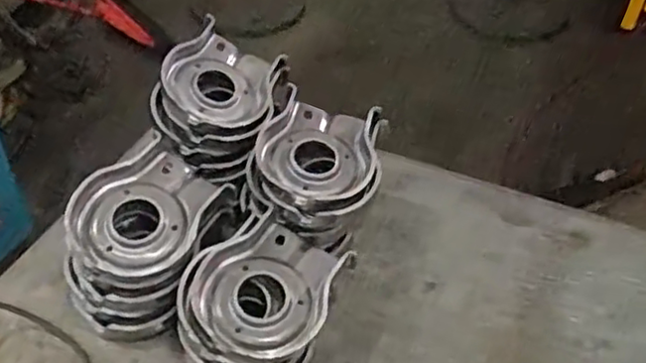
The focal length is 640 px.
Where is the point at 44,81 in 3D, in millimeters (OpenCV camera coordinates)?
(-886, -318, 2035)

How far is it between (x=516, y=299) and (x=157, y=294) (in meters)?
0.319

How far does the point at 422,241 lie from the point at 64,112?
1.709 m

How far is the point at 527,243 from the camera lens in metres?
0.639

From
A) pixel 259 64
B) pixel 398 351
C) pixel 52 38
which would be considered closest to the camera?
pixel 398 351

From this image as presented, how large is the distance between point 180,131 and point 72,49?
165.2 centimetres

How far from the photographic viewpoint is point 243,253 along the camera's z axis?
1.751 ft

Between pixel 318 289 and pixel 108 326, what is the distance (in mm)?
173

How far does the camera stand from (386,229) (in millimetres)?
653

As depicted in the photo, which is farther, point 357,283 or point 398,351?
point 357,283

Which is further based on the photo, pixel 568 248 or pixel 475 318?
pixel 568 248

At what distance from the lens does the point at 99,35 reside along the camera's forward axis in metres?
2.091

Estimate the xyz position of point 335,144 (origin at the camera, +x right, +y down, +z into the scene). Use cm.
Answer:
(1.2, -3.5, 59.0)

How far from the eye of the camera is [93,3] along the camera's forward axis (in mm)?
2298

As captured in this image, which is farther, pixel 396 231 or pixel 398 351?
pixel 396 231

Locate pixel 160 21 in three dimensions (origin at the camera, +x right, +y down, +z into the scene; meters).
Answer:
(-0.604, -0.595, 2.362)

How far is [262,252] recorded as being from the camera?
0.543 meters

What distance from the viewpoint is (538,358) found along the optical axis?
1.818 feet

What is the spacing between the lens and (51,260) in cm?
59.6

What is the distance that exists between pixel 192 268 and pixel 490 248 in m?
0.291

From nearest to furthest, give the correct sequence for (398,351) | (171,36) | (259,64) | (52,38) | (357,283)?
(398,351), (357,283), (259,64), (52,38), (171,36)

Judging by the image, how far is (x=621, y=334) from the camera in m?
0.572

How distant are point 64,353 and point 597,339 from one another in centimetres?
45.5
